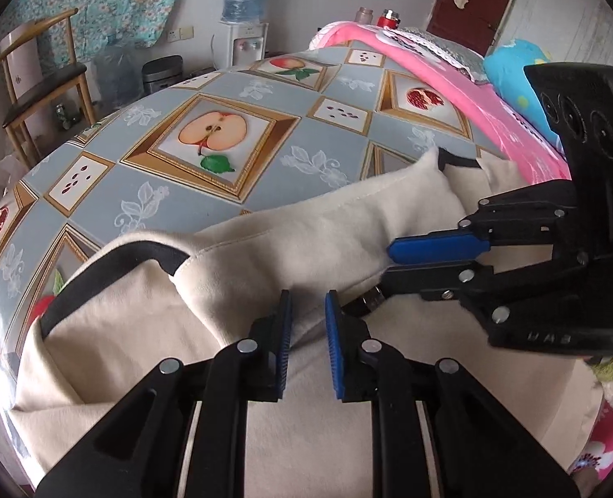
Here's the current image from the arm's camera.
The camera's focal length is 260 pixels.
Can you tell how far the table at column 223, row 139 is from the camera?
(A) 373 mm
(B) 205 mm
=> (B)
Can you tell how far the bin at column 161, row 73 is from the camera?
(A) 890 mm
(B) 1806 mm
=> (A)
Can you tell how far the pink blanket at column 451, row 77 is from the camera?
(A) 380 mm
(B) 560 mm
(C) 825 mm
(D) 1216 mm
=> (A)
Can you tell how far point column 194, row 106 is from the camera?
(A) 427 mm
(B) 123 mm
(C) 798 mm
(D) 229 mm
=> (D)
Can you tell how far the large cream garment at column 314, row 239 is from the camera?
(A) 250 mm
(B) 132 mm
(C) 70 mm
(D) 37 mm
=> (B)
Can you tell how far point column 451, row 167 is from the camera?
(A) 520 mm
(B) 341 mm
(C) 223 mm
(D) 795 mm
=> (C)
